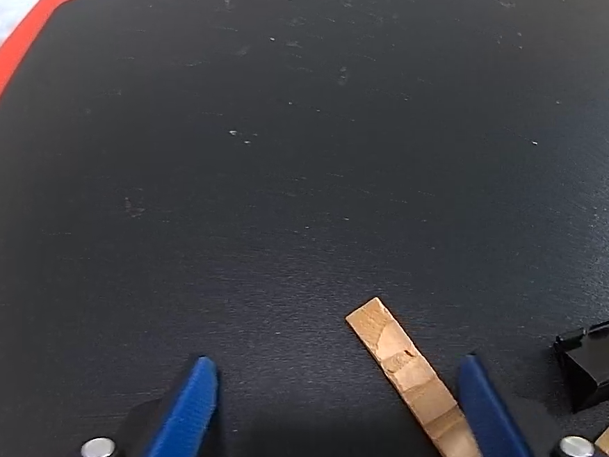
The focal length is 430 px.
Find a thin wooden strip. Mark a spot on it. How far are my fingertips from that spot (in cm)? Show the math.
Where the fingertips would meet: at (337, 368), depth ≈ 13.1 cm
Thin wooden strip: at (413, 385), depth ≈ 11.7 cm
Ahead = object depth − fingertip depth = 11.7 − 13.1 = -1.4 cm
Right of the fingertips ≈ 2.2 cm
Down from the fingertips ≈ 0.2 cm
Straight-line distance = √(ahead² + right² + down²) = √((-1.4)² + 2.2² + 0.2²) = 2.6 cm
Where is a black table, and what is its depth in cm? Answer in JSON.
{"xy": [333, 133], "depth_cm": 16.8}
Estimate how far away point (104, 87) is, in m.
0.191
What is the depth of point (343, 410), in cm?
11.6
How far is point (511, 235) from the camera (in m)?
0.144
